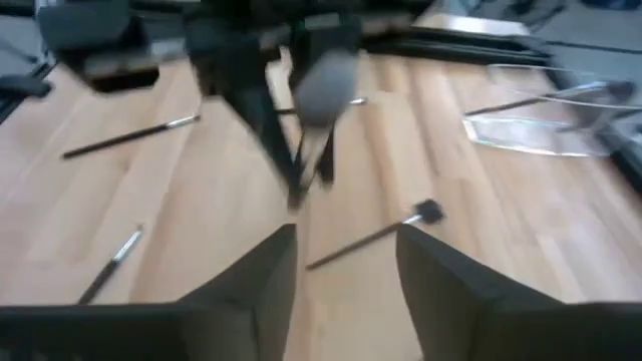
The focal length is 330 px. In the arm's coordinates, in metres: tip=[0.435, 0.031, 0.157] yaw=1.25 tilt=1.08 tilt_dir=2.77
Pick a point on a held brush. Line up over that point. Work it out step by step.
Held brush: pixel (321, 95)
Going straight down, the gripper lands at: (308, 360)
Error right in the picture ≈ -0.010 m (measured in the arm's xy plane; from this camera angle, the point appears right of the landing spot)
Error up in the picture ≈ 0.074 m
Picture right, in the arm's axes = (cos(yaw), sin(yaw)) = (cos(1.25), sin(1.25)) = (0.315, 0.949)
Picture up, in the arm's axes = (-sin(yaw), cos(yaw)) = (-0.949, 0.315)
Move = error right × picture right + error up × picture up = -0.010 × (0.315, 0.949) + 0.074 × (-0.949, 0.315) = (-0.073, 0.014) m
Target = tip + move = (0.435, 0.031) + (-0.073, 0.014) = (0.362, 0.045) m
Length of the move = √((-0.073)² + 0.014²) = 0.074 m
Already lined up (within 0.02 m)? 0.074 ≥ 0.02, so no
